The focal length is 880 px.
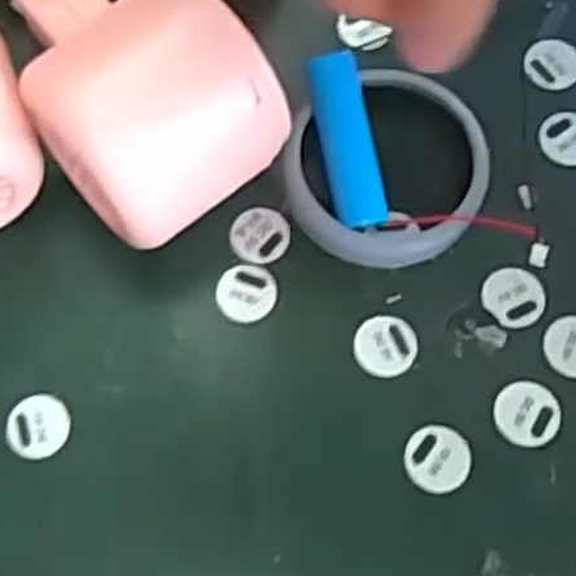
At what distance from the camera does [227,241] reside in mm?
254

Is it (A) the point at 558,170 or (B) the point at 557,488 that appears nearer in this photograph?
(B) the point at 557,488

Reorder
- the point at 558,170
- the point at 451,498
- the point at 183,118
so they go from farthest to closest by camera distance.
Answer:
the point at 558,170 > the point at 451,498 > the point at 183,118

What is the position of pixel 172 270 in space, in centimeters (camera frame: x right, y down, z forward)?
(-3.3, -0.5, 24.9)

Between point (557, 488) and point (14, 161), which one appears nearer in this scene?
point (14, 161)

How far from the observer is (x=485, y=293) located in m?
0.26

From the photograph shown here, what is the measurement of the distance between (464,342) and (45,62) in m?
0.14

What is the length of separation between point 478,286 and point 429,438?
0.04m

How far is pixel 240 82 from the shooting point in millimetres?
214

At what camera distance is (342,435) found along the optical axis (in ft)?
0.80

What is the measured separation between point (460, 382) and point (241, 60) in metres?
0.10

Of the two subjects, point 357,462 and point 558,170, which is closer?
point 357,462

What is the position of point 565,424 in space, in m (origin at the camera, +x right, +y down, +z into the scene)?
(0.072, 0.036, 0.245)

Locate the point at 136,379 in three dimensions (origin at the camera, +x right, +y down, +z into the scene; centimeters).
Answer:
(-4.2, 2.5, 24.2)

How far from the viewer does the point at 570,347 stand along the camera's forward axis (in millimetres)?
251

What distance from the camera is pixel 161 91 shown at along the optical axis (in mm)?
208

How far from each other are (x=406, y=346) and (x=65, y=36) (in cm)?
12.5

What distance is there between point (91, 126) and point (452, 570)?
0.472 ft

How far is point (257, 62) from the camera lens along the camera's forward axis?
21.4 cm

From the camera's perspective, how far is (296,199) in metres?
0.25

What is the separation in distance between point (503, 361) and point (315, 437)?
0.06 meters

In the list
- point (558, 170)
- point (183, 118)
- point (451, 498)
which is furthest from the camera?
point (558, 170)

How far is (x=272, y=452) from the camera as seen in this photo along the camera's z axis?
0.790 feet
